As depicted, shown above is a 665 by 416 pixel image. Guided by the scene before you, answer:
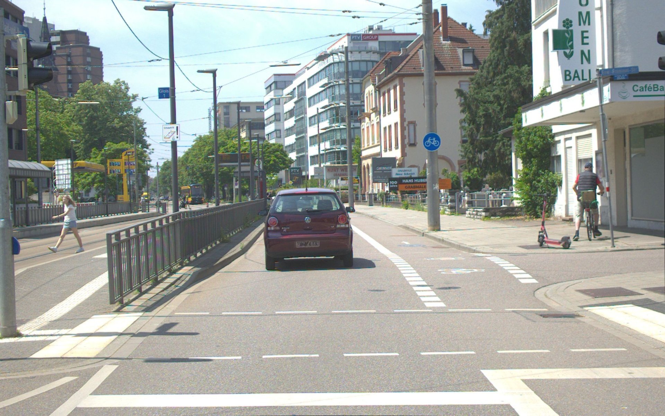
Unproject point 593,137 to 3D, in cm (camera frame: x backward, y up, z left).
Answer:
(-3711, 205, -821)

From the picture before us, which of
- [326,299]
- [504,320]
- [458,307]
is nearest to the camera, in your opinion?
[504,320]

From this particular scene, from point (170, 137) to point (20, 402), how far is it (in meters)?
13.0

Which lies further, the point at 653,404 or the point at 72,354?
the point at 72,354

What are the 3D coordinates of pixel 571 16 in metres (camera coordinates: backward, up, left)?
(-34.14, 5.34, -6.94)

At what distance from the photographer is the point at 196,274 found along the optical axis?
19.7m

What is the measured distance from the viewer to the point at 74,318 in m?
14.4

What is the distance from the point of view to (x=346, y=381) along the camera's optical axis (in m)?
9.41

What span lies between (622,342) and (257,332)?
3815 mm

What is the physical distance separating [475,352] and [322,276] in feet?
30.5

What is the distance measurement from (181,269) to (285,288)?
220 cm

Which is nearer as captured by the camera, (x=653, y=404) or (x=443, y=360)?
(x=653, y=404)

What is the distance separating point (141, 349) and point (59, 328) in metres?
2.27

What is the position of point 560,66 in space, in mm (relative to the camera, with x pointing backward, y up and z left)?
(-42344, 4883, -8201)

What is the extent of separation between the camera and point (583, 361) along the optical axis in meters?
10.4

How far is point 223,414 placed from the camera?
26.5ft

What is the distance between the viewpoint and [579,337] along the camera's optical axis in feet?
39.3

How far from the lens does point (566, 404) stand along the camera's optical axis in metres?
8.36

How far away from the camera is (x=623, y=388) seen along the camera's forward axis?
8.93 m

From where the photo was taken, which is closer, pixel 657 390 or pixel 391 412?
pixel 391 412

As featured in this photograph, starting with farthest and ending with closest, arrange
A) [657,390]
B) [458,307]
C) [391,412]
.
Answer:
[458,307], [657,390], [391,412]

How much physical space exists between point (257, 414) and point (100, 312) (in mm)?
7265

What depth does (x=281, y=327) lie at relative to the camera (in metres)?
13.1
